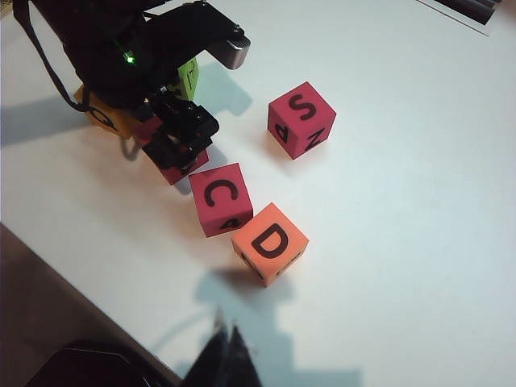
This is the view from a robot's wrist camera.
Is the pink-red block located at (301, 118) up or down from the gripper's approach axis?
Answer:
down
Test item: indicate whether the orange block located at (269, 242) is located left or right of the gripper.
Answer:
right
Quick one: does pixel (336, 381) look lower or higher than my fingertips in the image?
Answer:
lower
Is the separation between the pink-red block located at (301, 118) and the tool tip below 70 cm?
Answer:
yes
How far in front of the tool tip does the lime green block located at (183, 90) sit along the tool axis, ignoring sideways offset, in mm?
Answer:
342
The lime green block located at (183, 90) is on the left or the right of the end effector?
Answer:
left
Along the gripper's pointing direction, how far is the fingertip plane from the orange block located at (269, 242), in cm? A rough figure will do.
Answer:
19
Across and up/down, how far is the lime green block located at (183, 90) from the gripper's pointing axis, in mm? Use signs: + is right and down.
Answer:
(-86, 35)
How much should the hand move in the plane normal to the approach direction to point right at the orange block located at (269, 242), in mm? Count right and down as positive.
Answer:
(11, 127)
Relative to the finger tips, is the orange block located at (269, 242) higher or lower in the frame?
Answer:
higher
